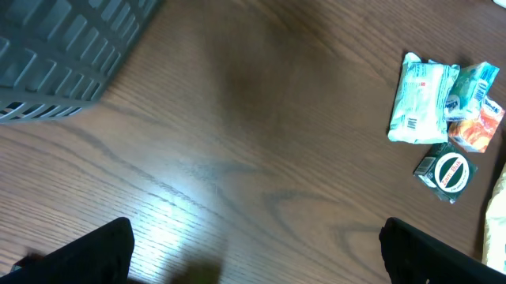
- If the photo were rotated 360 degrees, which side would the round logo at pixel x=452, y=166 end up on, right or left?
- right
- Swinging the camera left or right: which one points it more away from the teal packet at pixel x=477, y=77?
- left
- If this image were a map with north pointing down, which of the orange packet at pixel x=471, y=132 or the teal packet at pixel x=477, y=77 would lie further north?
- the orange packet
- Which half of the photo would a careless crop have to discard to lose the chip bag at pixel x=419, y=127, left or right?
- right
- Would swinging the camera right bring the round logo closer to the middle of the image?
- yes
